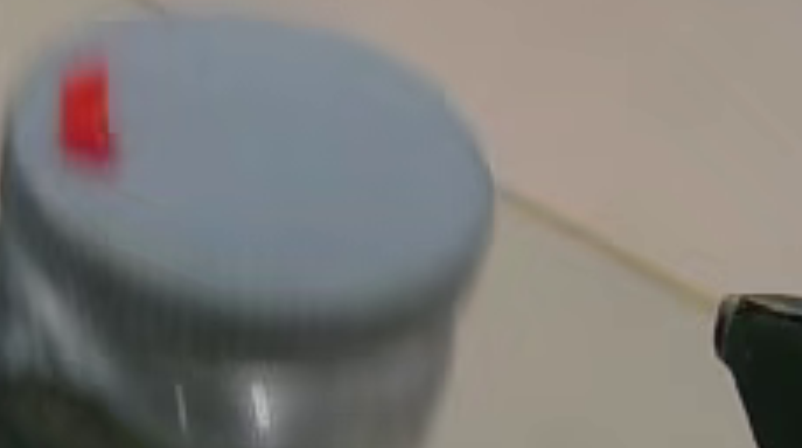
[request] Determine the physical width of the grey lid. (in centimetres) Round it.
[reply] approximately 5cm
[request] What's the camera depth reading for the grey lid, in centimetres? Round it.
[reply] approximately 14cm
